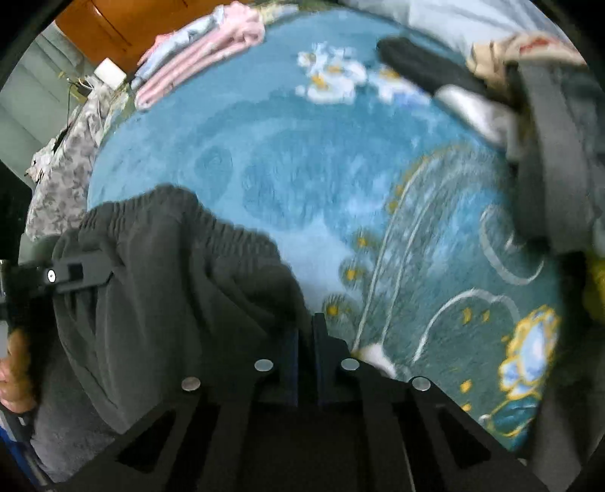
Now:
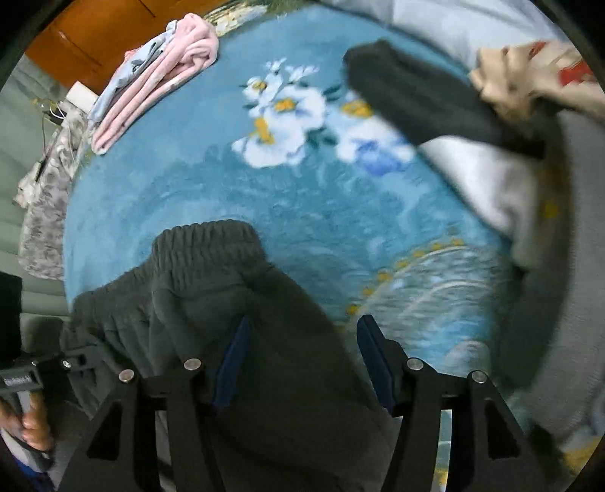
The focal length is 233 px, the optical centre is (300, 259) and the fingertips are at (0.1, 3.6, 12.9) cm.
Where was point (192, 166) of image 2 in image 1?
[258, 102]
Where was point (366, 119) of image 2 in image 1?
[396, 79]
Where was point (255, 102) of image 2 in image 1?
[308, 66]
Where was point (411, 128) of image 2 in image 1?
[427, 83]
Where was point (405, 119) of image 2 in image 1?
[422, 77]
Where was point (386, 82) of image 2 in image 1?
[407, 57]
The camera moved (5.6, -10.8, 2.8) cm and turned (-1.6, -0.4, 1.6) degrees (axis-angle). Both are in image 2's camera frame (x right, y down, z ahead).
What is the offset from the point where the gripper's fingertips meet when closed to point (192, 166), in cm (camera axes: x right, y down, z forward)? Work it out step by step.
Same point in image 1: (258, 102)
Lens distortion: too large to triangulate
Depth by eye ≈ 21.1 cm
Right of the camera ≈ -11.3 cm
Down from the camera ≈ -9.7 cm
From the fingertips = (right, down, depth) - fingertips = (-11.3, -9.7, 21.1) - (0.1, 3.6, 12.9) = (-11.4, -13.3, 8.2) cm
Between the fingers? no
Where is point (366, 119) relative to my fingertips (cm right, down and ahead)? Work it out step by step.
Same point in image 1: (396, 79)
Lens distortion: too large to triangulate
Depth by eye ≈ 16.8 cm
Right of the camera ≈ 5.6 cm
Down from the camera ≈ -11.9 cm
From the fingertips = (right, down, depth) - fingertips = (5.6, -11.9, 16.8) - (0.1, 3.6, 12.9) = (5.5, -15.5, 3.9) cm
Between the fingers? no
